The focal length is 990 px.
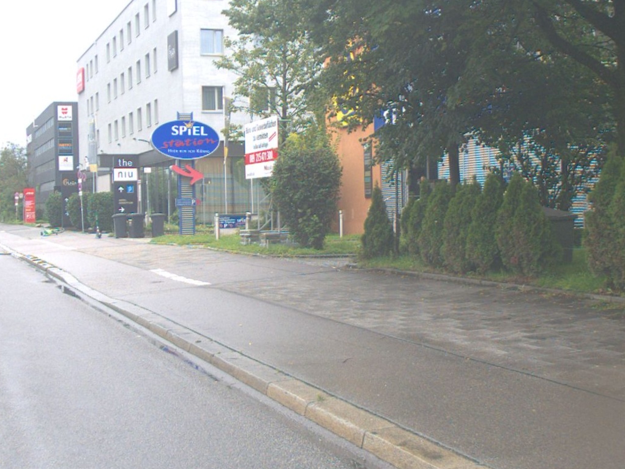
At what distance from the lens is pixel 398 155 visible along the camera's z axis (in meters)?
19.2

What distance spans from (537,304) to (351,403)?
5.56m

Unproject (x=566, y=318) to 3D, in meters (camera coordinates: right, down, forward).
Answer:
(2.80, 0.89, 11.07)

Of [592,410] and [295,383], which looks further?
[295,383]

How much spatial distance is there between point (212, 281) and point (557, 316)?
29.5 feet

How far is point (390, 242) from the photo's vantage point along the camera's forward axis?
1875 centimetres

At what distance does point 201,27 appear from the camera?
2204 inches

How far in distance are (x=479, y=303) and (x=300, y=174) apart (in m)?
12.4

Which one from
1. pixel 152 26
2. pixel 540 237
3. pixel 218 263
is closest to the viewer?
pixel 540 237

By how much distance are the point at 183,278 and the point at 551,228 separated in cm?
909

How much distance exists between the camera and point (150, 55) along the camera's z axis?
6392cm

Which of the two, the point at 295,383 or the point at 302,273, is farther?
the point at 302,273

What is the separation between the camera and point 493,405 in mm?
6970

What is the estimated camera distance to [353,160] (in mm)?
40366

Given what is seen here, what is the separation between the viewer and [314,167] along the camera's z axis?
80.5ft

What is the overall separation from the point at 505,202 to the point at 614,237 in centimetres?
252

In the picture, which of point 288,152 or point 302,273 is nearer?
point 302,273

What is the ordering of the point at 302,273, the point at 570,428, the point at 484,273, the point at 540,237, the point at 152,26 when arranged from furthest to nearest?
the point at 152,26 → the point at 302,273 → the point at 484,273 → the point at 540,237 → the point at 570,428

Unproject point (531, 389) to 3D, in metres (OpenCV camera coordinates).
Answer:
(1.65, 1.11, 7.59)

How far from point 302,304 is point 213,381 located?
504 cm

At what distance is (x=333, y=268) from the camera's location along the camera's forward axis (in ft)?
64.7

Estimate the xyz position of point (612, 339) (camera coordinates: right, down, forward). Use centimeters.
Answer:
(285, 95, 955)

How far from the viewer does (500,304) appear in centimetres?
1249
